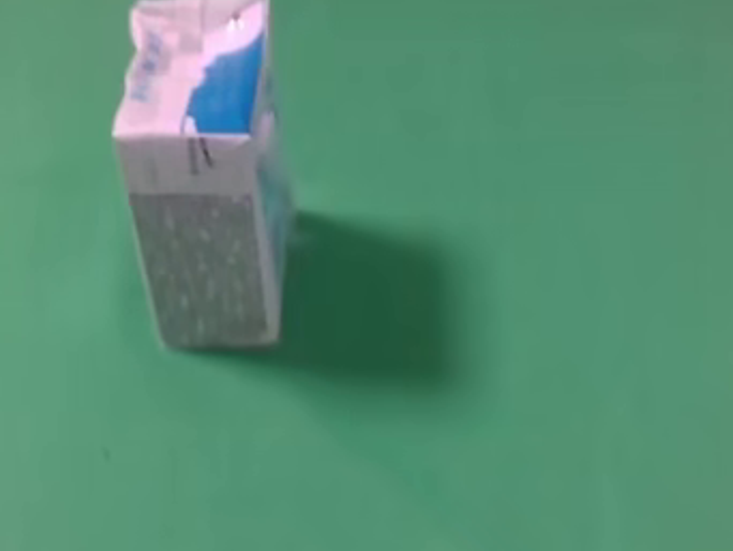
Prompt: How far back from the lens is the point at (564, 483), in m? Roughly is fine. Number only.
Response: 0.42

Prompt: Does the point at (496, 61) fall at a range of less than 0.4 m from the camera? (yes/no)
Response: no

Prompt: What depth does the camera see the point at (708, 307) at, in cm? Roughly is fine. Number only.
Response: 46

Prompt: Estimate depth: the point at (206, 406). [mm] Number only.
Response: 438

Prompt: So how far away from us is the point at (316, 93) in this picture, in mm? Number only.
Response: 531

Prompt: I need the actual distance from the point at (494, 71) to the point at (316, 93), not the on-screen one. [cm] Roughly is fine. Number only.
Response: 7

